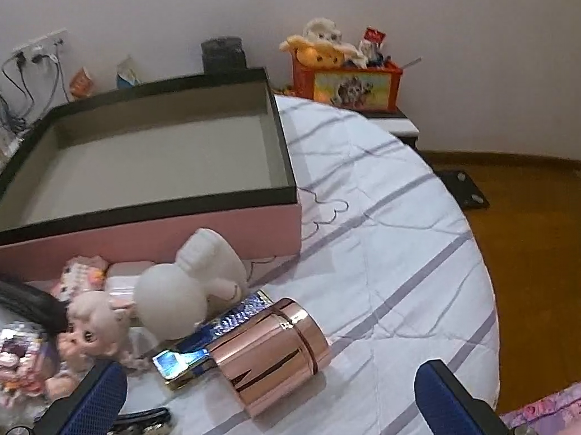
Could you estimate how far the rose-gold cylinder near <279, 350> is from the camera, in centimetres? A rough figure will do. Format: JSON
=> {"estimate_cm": 16}
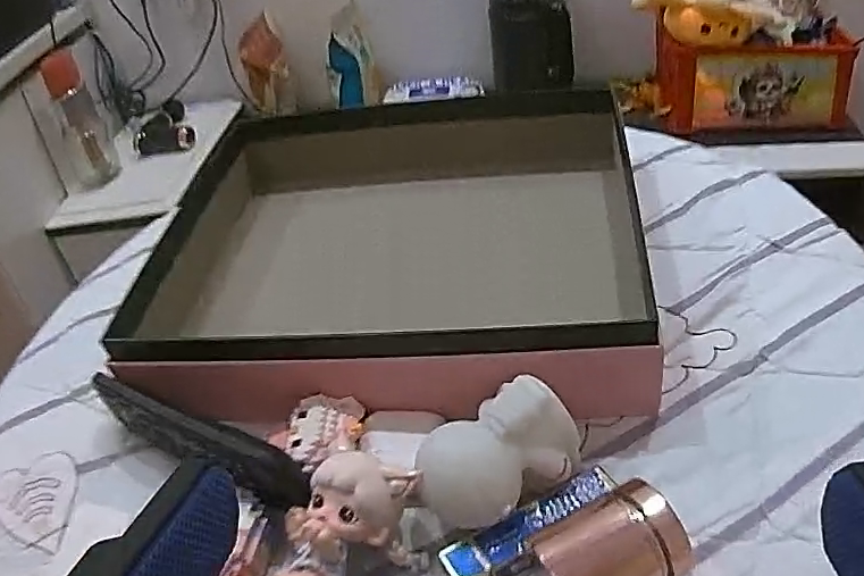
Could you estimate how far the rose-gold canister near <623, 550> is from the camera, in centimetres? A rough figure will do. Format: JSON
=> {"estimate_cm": 24}
